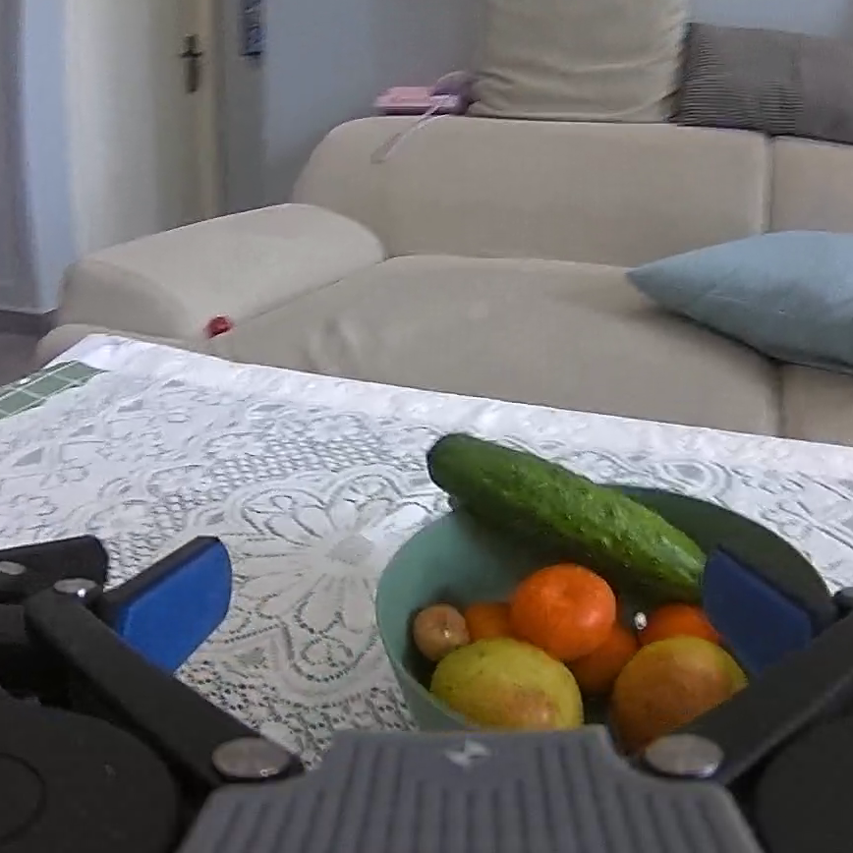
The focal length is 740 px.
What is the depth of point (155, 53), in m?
2.651
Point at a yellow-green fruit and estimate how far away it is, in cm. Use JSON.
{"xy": [493, 681], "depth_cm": 27.4}
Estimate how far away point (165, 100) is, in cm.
277.7
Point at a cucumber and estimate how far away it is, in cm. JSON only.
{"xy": [510, 490], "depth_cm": 34.6}
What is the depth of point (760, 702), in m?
0.065
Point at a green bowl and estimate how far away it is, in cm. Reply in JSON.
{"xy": [461, 561], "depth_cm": 36.1}
